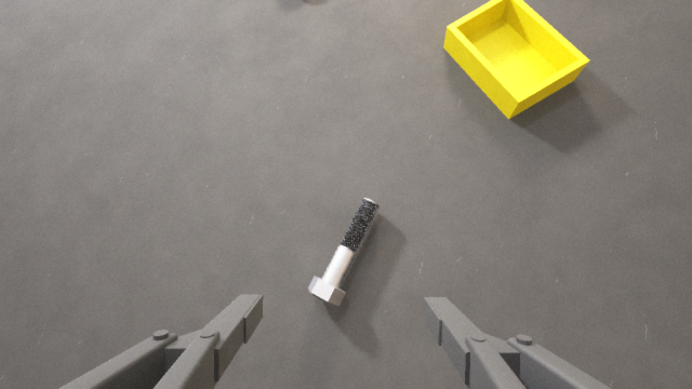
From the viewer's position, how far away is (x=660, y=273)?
0.29m

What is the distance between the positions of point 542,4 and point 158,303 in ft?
1.88

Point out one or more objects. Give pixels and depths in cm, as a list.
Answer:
- tray (513, 54): 37.7 cm
- bolt (344, 256): 31.4 cm

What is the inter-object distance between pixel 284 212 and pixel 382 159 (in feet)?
0.41

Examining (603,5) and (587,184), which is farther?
(603,5)

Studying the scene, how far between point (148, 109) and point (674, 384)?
633mm

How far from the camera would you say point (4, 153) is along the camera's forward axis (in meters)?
0.46

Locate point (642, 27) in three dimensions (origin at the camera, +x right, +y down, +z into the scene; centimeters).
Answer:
(33.6, -18.9, 36.5)

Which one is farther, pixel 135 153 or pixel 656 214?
pixel 135 153

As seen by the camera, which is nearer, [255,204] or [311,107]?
[255,204]

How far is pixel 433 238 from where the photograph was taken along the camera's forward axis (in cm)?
33.0

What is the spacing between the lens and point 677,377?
0.869 ft

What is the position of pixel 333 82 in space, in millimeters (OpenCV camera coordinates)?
(-16, -142, 409)

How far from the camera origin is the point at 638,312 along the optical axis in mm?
283

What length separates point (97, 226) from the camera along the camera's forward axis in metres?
0.40

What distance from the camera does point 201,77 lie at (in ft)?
1.47

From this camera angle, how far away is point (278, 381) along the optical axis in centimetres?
31.2

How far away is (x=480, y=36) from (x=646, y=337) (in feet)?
1.15
